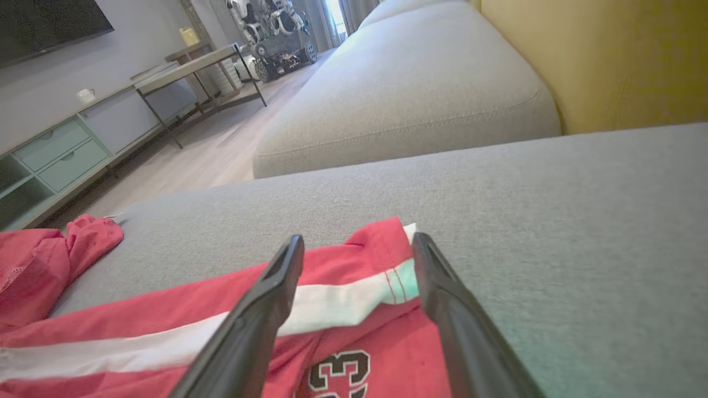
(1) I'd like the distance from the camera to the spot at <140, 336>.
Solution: The spot at <140, 336> sits about 168 mm away.
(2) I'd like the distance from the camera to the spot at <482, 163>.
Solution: The spot at <482, 163> sits about 241 mm away.
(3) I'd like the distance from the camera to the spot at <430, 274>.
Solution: The spot at <430, 274> sits about 87 mm away.
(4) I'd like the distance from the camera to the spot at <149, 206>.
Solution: The spot at <149, 206> sits about 414 mm away.
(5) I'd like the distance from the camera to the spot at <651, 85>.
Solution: The spot at <651, 85> sits about 291 mm away.
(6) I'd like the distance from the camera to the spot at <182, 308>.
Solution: The spot at <182, 308> sits about 175 mm away.
